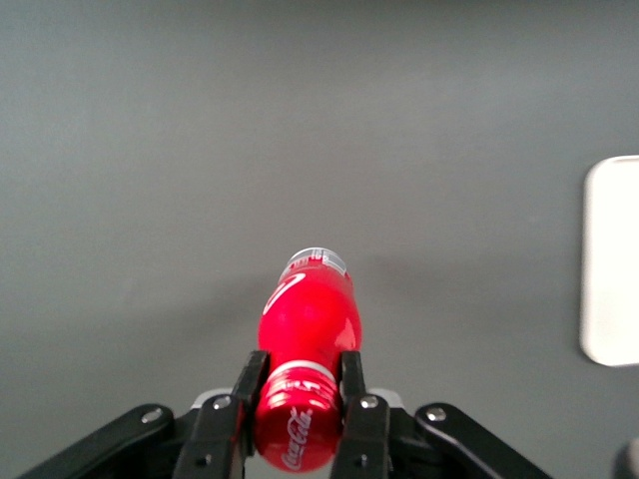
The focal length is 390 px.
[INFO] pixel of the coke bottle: (305, 329)
